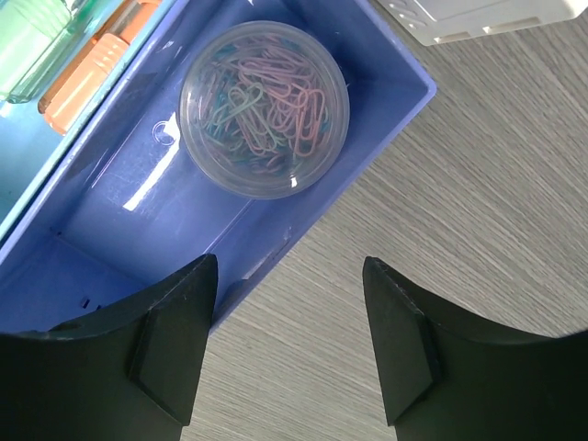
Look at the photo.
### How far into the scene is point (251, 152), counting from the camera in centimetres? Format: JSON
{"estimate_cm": 14.4}

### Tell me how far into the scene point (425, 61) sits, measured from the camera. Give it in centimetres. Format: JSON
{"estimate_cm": 17.8}

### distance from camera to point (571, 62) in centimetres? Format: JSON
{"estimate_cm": 18.8}

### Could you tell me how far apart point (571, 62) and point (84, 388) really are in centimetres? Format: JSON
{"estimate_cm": 24.8}

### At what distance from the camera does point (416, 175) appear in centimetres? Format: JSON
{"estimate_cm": 20.1}

